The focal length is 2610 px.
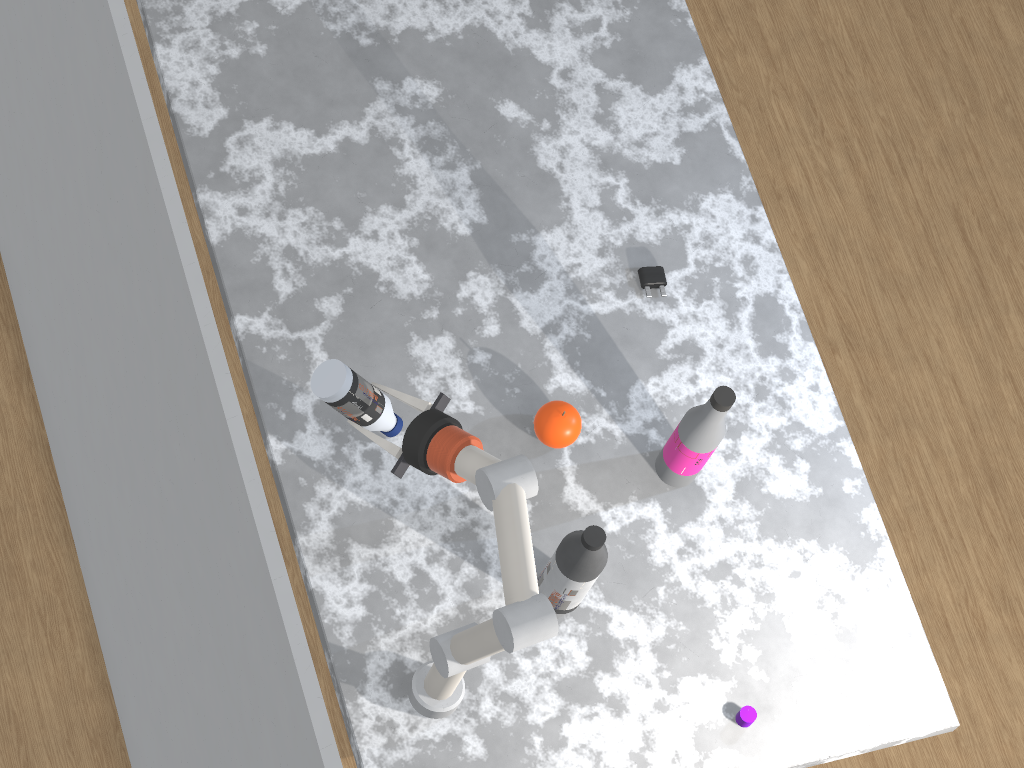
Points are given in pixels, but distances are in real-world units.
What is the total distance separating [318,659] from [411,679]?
37.79 inches

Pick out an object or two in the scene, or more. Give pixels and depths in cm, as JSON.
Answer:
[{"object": "cap", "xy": [746, 716], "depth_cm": 343.4}]

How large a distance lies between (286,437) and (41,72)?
718 mm

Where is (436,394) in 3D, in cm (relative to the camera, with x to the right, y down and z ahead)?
(-10.3, 1.4, 356.2)

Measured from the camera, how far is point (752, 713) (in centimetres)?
343.8

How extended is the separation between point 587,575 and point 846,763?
1.241 meters

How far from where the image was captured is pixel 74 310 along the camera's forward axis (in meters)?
3.887

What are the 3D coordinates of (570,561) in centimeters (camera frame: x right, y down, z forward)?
(7.5, 22.7, 333.5)

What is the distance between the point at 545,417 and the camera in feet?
11.561

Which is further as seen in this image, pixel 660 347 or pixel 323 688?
pixel 323 688

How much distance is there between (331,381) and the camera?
126.83 inches

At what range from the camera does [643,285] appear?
3697 millimetres

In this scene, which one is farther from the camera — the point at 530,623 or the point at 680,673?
the point at 680,673

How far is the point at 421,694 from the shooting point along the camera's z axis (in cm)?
333.1

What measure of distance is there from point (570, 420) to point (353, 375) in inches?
16.01

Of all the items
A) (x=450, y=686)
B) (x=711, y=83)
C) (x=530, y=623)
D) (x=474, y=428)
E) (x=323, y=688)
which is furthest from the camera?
(x=323, y=688)

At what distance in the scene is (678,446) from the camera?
137.63 inches

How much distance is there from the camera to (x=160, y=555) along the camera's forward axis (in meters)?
3.587
